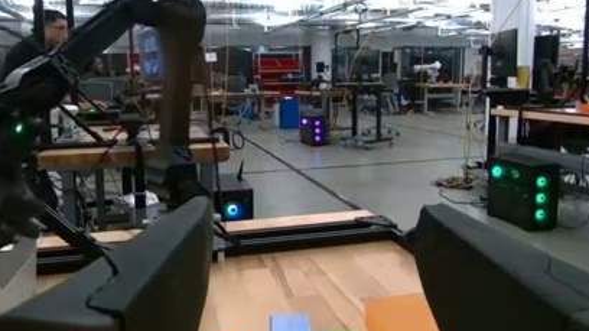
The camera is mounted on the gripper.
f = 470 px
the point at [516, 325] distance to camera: 2.8in
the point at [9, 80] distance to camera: 21.7in
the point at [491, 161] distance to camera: 147.3in
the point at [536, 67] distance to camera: 141.7in
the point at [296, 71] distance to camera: 238.6in
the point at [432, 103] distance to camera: 248.9in
